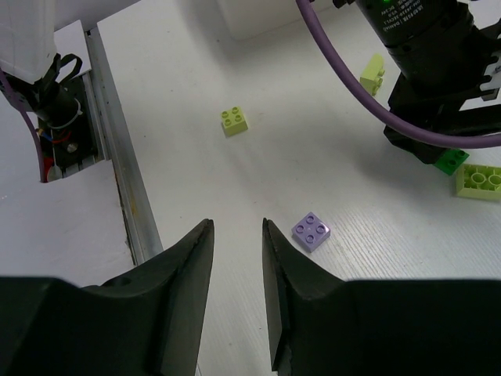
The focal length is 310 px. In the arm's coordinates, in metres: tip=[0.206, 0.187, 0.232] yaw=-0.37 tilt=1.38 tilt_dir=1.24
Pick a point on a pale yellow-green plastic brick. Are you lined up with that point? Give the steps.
Pale yellow-green plastic brick: at (479, 182)
Going straight down, the gripper lands at: (284, 300)
Error right in the image: about 0.224 m
Error up in the image: about 0.117 m
Image right, in the arm's axes = (cos(yaw), sin(yaw)) = (cos(-0.37), sin(-0.37)) = (0.932, -0.362)
Image up, in the arm's axes = (-sin(yaw), cos(yaw)) = (0.362, 0.932)
Move = error right * image right + error up * image up = 0.224 * (0.932, -0.362) + 0.117 * (0.362, 0.932) = (0.251, 0.028) m
Goal = tip + move = (0.206, 0.187) + (0.251, 0.028) = (0.457, 0.215) m
Distance to move = sqrt(0.251^2 + 0.028^2) = 0.253 m
Lined up (within 0.02 m)? 0.253 >= 0.02, so no
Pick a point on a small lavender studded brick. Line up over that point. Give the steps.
Small lavender studded brick: at (310, 233)
Going straight down, the gripper lands at: (284, 300)
Error right in the image: about 0.034 m
Error up in the image: about 0.069 m
Image right, in the arm's axes = (cos(yaw), sin(yaw)) = (cos(-0.37), sin(-0.37)) = (0.932, -0.362)
Image up, in the arm's axes = (-sin(yaw), cos(yaw)) = (0.362, 0.932)
Move = error right * image right + error up * image up = 0.034 * (0.932, -0.362) + 0.069 * (0.362, 0.932) = (0.057, 0.052) m
Goal = tip + move = (0.206, 0.187) + (0.057, 0.052) = (0.263, 0.239) m
Distance to move = sqrt(0.057^2 + 0.052^2) = 0.077 m
Lined up before moving (within 0.02 m)? 0.077 >= 0.02, so no
